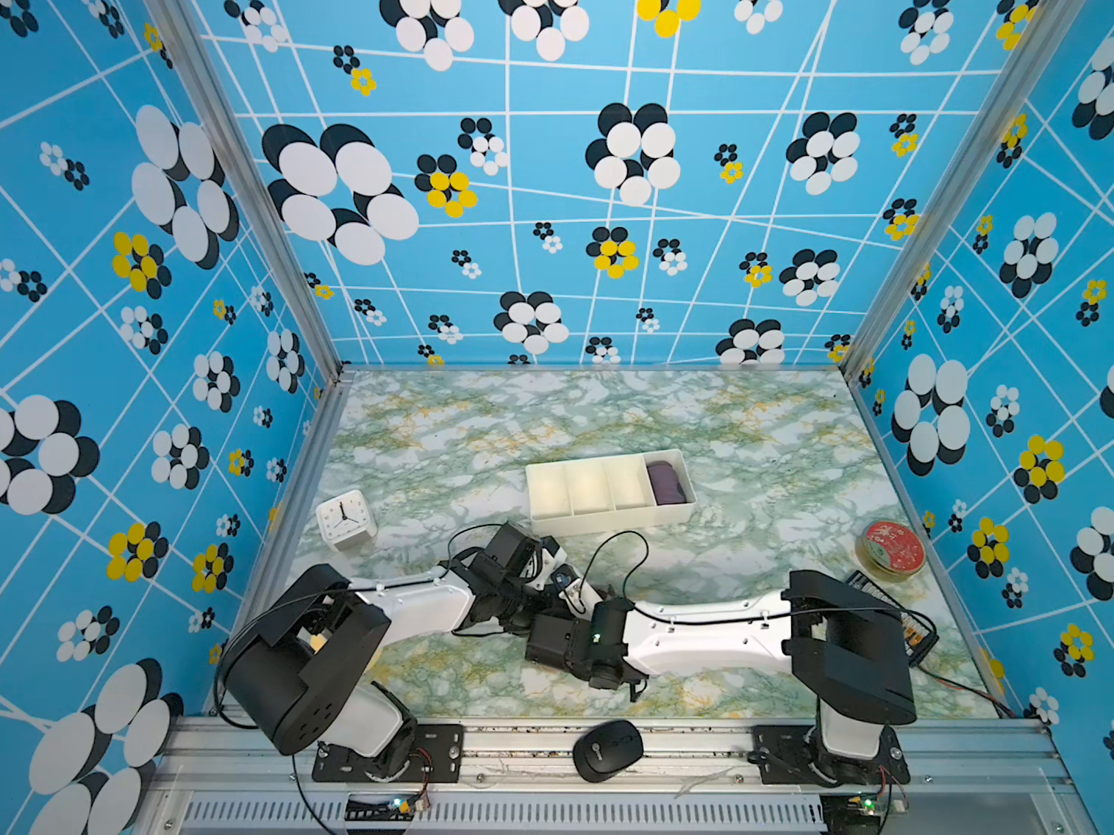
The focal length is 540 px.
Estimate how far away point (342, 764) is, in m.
0.744
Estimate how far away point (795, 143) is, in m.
0.888
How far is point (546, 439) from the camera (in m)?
1.105
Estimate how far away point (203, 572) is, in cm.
83.4
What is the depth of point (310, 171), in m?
0.916
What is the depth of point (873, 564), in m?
0.898
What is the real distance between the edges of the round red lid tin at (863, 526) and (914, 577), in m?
0.106
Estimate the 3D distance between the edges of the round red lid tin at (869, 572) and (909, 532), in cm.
10.2
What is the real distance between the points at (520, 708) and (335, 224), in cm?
88.2
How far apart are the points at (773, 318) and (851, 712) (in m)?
0.862
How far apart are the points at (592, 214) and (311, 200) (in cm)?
50.0
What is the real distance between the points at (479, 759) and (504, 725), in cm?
5.3
